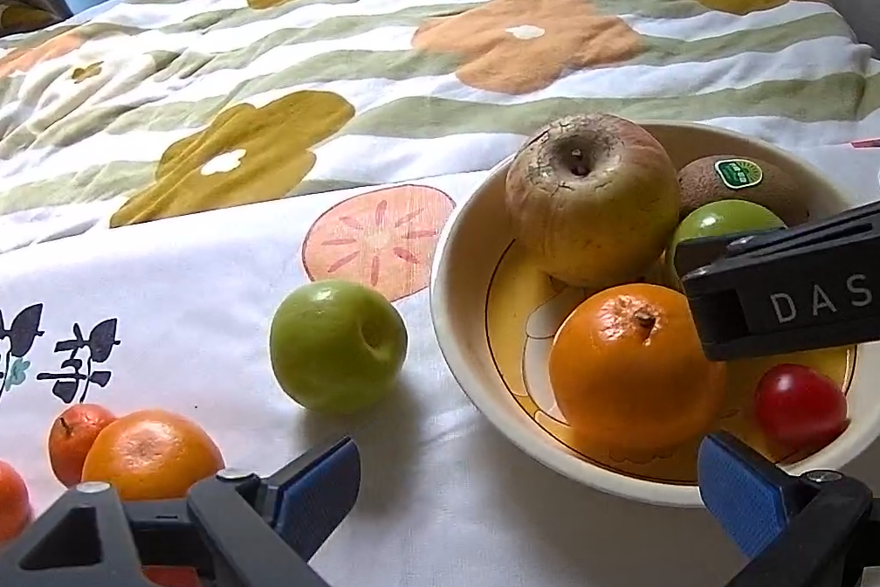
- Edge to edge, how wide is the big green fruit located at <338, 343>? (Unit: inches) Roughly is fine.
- approx. 2 inches
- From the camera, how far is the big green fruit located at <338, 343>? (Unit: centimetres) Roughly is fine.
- approx. 23 centimetres
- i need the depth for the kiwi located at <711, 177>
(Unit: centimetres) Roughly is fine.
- approx. 28 centimetres
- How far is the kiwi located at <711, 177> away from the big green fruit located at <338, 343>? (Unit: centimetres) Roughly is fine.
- approx. 17 centimetres
